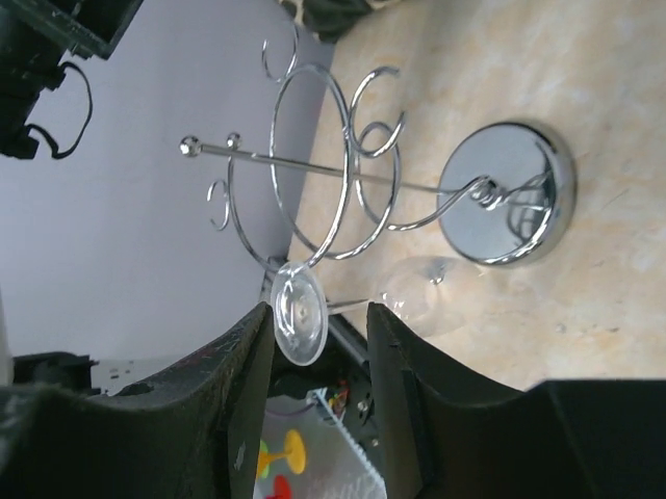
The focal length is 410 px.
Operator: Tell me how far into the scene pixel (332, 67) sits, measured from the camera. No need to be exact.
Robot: 685 millimeters
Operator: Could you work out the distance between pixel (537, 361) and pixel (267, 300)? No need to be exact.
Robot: 590 millimeters
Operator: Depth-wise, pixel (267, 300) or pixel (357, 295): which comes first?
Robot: pixel (357, 295)
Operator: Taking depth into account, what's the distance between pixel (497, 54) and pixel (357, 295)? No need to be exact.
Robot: 358 millimeters
